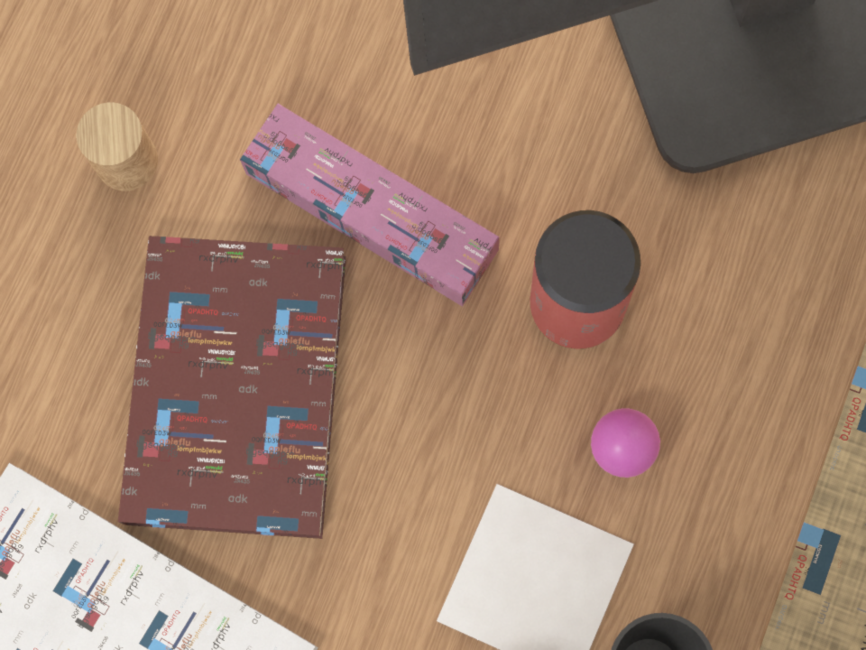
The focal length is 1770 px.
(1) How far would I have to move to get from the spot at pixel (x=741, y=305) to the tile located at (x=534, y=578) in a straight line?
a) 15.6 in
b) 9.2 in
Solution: b
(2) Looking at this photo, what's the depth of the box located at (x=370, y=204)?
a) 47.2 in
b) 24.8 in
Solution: a
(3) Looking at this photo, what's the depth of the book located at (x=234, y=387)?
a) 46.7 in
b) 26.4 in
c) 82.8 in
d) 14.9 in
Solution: a
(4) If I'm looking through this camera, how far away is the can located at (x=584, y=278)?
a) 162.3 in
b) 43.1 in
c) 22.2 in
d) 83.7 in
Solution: b
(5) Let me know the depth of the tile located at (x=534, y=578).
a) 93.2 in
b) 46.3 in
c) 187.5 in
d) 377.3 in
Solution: b
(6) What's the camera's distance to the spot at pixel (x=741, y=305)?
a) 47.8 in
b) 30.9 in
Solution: a
